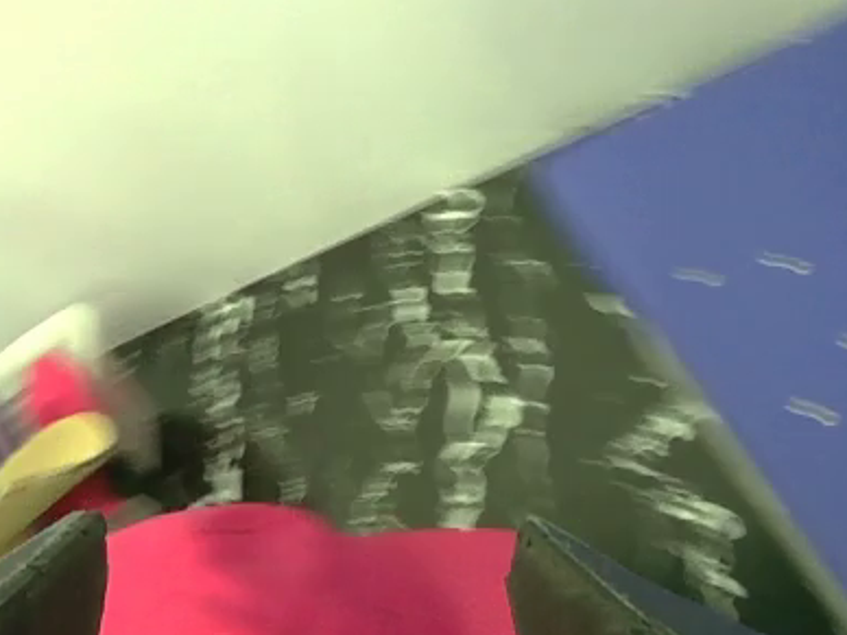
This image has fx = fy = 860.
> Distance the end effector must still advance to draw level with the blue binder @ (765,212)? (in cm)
That'd be 24.1 centimeters.
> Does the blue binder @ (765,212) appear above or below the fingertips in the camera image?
In the camera image, the blue binder @ (765,212) is above the fingertips.
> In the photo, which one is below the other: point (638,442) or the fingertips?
In the photo, the fingertips are below point (638,442).
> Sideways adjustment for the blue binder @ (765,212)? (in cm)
Something like 21.1 centimeters to the right.
